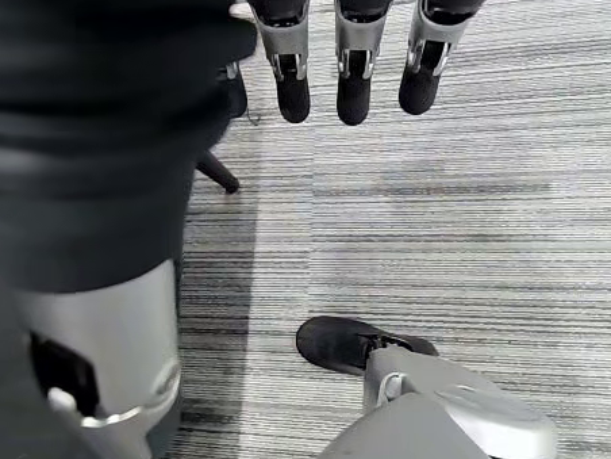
1. need distance the surface at (446, 137) to the surface at (148, 229)
About 0.573 m.
2. Figure out the depth difference between the surface at (319, 210) and the closer surface at (153, 312)
0.518 m, approximately.
3. Estimate the distance from the camera to the surface at (446, 137).
The surface at (446, 137) sits about 0.581 m away.
